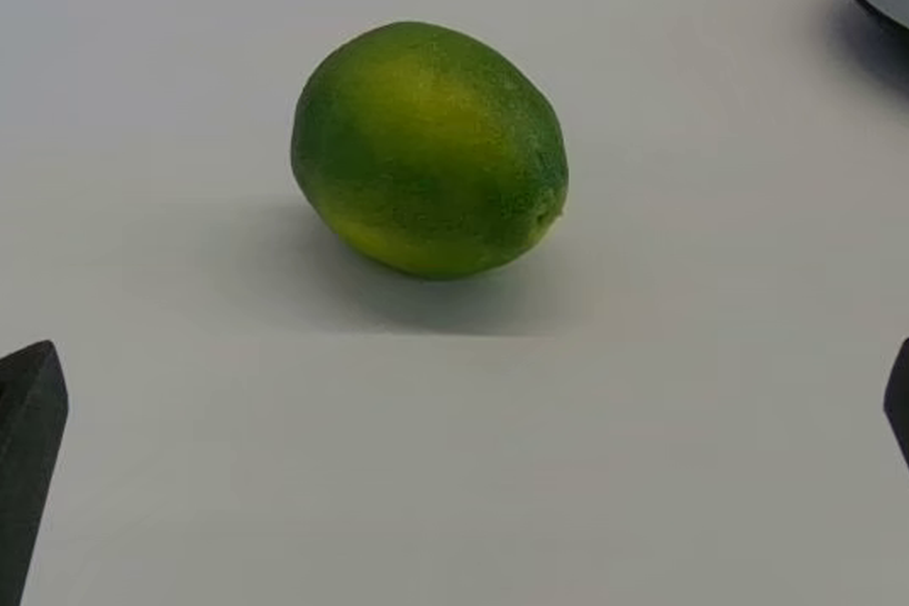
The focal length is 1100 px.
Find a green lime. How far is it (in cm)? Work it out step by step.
Pixel: (427, 149)
Endpoints: (331, 55), (526, 250)
Apparent size = sqrt((526 - 331)^2 + (250 - 55)^2) = 276 px
Actual size: about 7.4 cm
Distance from the camera = focal length * actual size / apparent size = 1100 * 7.4 / 276 = 29.5 cm
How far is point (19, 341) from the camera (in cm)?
30.2
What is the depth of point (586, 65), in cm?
44.7
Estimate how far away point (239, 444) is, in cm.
26.8
